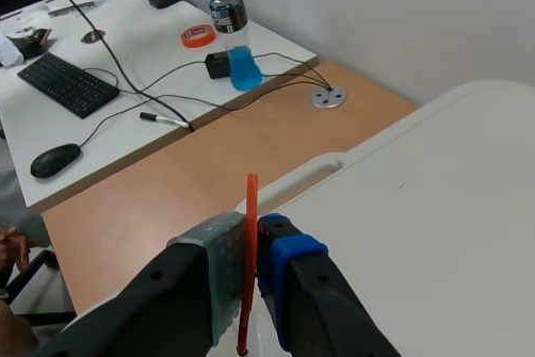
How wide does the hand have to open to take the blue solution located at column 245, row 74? approx. 5.8 centimeters
